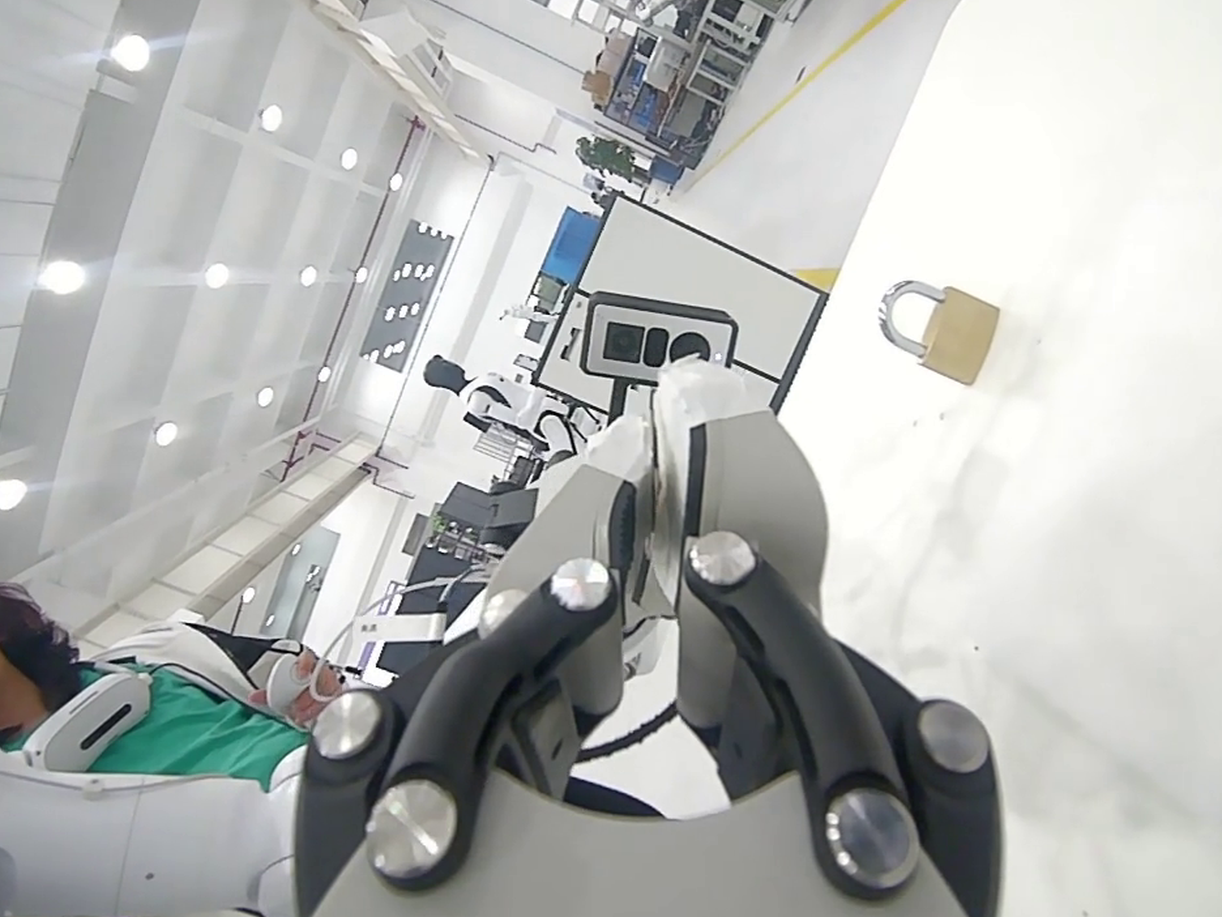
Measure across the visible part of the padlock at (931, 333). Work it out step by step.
Actual span ≈ 4.3 cm
Endpoints: (920, 360), (952, 288)
Span in the image = √((952 − 920)² + (360 − 288)²) = 79 px
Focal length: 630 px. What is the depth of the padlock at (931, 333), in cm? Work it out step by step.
Depth = focal length × actual span / span in the image = 630 × 4.3 / 79 = 34.3 cm
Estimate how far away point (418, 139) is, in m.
5.79
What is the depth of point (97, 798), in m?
0.40
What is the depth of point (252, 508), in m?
5.55
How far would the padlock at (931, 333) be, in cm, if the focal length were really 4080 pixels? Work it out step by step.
Depth = focal length × actual span / span in the image = 4080 × 4.3 / 79 = 222.1 cm
